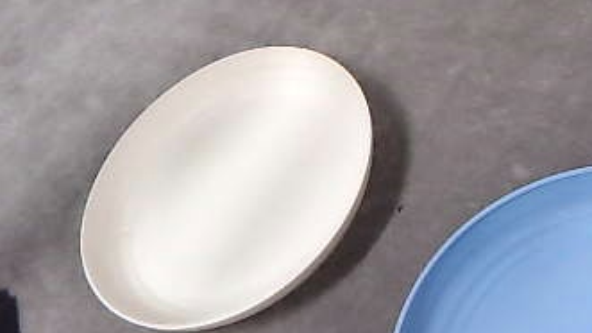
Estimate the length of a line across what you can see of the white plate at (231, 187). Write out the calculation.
Real size ≈ 19.2 cm
Edges: (109, 308), (346, 72)
Apparent size = √((346 − 109)² + (308 − 72)²) = 334 px
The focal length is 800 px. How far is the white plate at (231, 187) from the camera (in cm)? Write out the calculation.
Depth = focal length × real size / apparent size = 800 × 19.2 / 334 = 46.0 cm
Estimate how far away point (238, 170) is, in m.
0.500
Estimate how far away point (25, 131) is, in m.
0.640
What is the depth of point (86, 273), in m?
0.472
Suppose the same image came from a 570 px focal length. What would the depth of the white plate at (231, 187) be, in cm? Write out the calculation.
Depth = focal length × real size / apparent size = 570 × 19.2 / 334 = 32.8 cm
